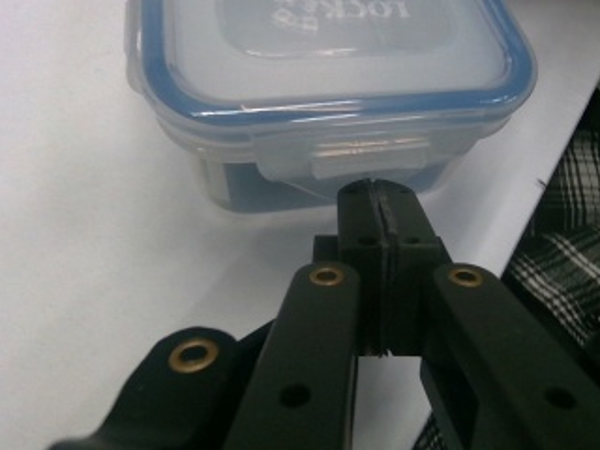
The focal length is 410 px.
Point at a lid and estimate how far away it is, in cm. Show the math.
Position in the image: (255, 62)
Edges: (143, 63), (533, 63)
Apparent size = 533 - 143 = 390 px
Actual size ~ 9.0 cm
Distance = focal length * actual size / apparent size = 410 * 9.0 / 390 = 9.5 cm
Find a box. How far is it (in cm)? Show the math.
Position in the image: (315, 94)
Edges: (152, 105), (518, 105)
Apparent size = 518 - 152 = 366 px
Actual size ~ 8.1 cm
Distance = focal length * actual size / apparent size = 410 * 8.1 / 366 = 9.1 cm
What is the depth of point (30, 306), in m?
0.10
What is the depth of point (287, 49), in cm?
9.1
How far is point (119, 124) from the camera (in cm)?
13.3
